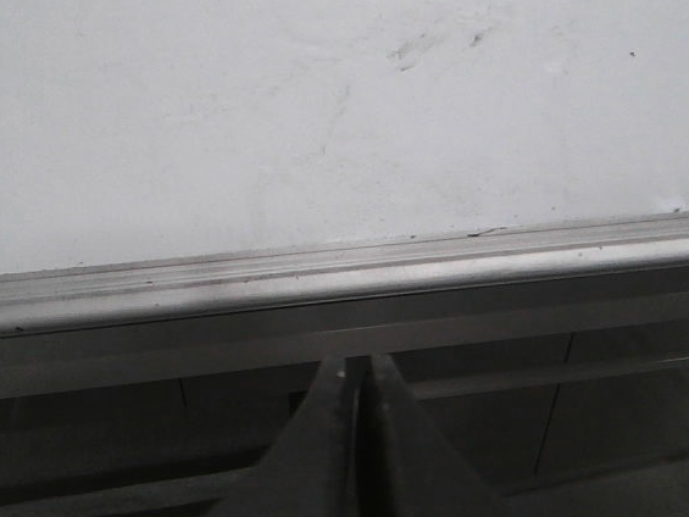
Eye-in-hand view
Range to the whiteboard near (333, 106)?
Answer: Around 0.212 m.
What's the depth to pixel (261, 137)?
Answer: I'd estimate 0.210 m.
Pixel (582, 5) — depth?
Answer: Somewhere near 0.223 m.
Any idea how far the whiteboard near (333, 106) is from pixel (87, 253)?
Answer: ~0.098 m
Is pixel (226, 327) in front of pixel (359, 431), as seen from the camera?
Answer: No
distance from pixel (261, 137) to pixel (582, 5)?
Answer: roughly 0.131 m
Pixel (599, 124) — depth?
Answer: It's roughly 0.224 m from the lens.
